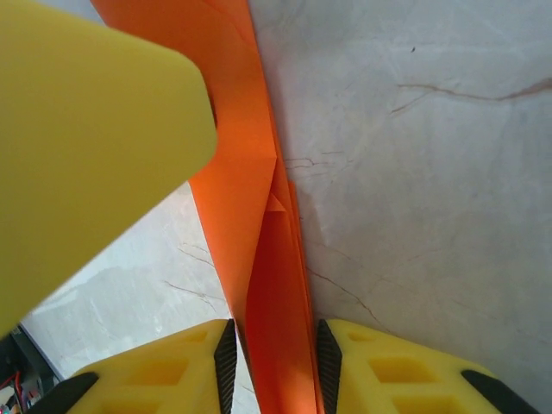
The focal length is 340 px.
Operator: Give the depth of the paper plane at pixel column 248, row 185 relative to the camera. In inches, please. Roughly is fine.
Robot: around 4 inches
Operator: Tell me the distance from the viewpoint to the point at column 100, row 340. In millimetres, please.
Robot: around 212 millimetres
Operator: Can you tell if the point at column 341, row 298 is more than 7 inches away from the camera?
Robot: no
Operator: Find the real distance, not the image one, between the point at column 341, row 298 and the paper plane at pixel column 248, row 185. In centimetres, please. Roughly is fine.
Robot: around 4 centimetres
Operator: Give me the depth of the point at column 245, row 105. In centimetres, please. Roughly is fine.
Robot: around 9 centimetres
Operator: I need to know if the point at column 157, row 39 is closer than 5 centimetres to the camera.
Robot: no
